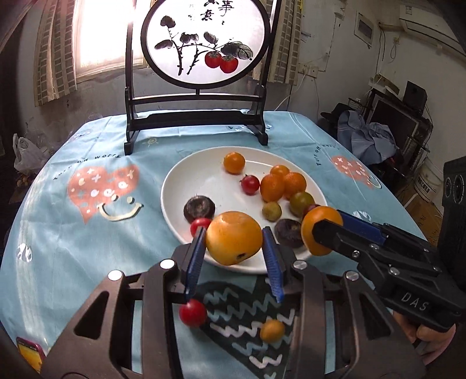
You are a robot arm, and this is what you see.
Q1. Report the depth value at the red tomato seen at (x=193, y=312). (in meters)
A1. 0.138

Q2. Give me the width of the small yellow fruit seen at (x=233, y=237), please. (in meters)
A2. 0.037

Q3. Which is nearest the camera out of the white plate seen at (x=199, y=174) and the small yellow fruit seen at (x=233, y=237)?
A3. small yellow fruit

